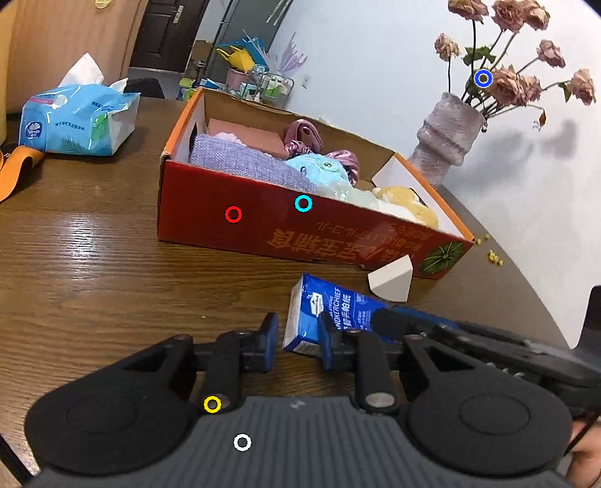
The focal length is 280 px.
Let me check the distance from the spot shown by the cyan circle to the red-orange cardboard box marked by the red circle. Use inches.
2.0 inches

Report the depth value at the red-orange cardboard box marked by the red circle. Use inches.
7.6 inches

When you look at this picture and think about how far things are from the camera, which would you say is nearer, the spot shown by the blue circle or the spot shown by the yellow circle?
The spot shown by the yellow circle

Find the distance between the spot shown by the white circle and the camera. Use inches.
1.8 inches

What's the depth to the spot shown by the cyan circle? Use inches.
7.8 inches

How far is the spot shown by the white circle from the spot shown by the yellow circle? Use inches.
0.6 inches

